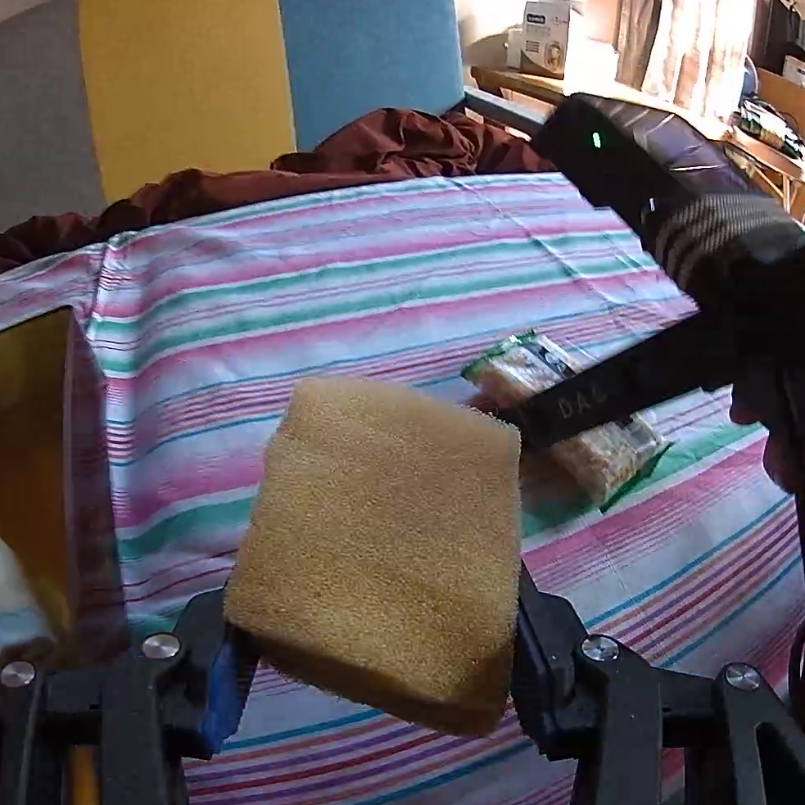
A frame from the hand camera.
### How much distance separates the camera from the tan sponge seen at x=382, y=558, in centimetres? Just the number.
9.1

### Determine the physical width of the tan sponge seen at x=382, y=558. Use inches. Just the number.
2.1

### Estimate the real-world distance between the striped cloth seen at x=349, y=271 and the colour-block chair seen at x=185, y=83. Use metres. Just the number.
0.703

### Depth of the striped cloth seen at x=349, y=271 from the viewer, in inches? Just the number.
13.7

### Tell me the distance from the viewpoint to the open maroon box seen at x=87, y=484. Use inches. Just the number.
6.8

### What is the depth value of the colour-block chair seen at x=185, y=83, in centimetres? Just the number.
71.5

